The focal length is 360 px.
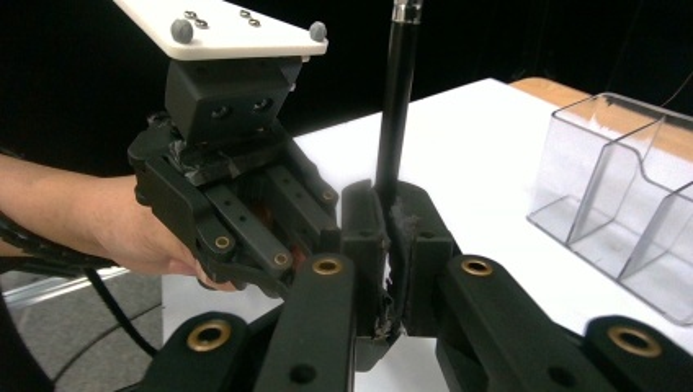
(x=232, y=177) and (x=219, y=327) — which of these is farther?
(x=232, y=177)

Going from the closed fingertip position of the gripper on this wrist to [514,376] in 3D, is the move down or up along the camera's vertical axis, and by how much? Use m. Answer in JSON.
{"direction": "down", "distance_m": 0.019}

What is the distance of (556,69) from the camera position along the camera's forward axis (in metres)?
1.325

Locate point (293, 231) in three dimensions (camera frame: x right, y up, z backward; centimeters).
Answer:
(-2.4, -1.7, -16.6)

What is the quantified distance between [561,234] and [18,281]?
1.669 m

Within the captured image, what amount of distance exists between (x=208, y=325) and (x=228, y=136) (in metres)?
0.124

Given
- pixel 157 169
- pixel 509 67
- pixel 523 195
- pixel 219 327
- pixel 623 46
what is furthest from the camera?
pixel 509 67

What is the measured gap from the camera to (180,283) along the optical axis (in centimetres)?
30.8

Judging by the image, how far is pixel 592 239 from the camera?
259mm

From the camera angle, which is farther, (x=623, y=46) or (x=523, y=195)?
(x=623, y=46)

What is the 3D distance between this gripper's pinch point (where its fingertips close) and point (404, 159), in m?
0.308

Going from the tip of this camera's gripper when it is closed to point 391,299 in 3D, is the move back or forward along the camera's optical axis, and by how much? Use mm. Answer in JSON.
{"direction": "back", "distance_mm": 24}

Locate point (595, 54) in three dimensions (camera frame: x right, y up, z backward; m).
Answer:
(0.858, 0.485, -1.211)

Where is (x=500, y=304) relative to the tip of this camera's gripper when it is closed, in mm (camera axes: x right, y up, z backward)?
(18, -13, 50)

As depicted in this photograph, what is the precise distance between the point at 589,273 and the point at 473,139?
0.680 feet

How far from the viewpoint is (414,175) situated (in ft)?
1.263

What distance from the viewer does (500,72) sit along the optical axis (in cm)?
135.0

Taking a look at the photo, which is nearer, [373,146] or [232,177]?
[232,177]

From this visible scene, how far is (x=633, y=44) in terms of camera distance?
1126 mm

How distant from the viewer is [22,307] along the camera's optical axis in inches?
47.98

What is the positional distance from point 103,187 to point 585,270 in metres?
0.339

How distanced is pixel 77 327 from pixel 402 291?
1414mm

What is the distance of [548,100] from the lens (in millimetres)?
515

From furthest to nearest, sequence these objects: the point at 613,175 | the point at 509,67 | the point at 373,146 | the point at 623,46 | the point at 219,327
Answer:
1. the point at 509,67
2. the point at 623,46
3. the point at 373,146
4. the point at 613,175
5. the point at 219,327

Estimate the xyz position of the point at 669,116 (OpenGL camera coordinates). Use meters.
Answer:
(0.217, 0.053, -0.236)

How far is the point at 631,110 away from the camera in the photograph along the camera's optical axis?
253 millimetres

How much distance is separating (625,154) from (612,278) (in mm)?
100
